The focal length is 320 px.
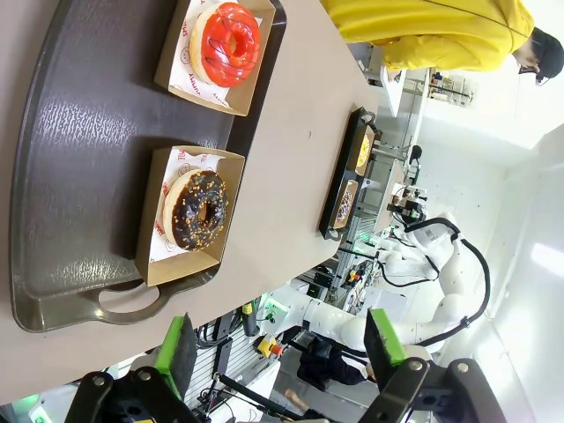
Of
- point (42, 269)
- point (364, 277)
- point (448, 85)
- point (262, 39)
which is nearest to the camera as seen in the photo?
point (42, 269)

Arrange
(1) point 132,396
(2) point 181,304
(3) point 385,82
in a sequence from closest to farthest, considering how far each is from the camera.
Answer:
(1) point 132,396 → (2) point 181,304 → (3) point 385,82

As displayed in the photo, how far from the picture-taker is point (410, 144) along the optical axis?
3.307 meters

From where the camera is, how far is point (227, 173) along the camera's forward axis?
387mm

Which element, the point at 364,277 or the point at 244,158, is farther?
the point at 364,277

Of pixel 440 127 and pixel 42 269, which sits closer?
pixel 42 269

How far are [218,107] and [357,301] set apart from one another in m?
2.752

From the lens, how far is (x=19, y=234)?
0.621 feet

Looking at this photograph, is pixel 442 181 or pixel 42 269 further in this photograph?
pixel 442 181

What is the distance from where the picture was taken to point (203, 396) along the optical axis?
2.725ft

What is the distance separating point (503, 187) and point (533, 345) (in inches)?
86.80

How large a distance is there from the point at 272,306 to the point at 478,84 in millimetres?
4488

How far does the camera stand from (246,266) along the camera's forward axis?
0.560 meters

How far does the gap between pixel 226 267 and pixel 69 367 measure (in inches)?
11.32

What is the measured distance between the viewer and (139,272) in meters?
0.327

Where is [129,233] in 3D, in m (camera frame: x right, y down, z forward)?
(-0.156, 0.019, 0.300)

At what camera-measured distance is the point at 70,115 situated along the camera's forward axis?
0.204m

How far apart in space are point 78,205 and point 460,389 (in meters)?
0.289

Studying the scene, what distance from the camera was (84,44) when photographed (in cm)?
18.9

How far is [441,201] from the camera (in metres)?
3.932

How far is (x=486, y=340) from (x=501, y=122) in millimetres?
2813

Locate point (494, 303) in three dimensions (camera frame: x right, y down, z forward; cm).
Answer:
(265.5, 109.5, 324.4)

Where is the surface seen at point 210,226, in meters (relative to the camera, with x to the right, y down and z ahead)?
(-0.082, 0.012, 0.362)
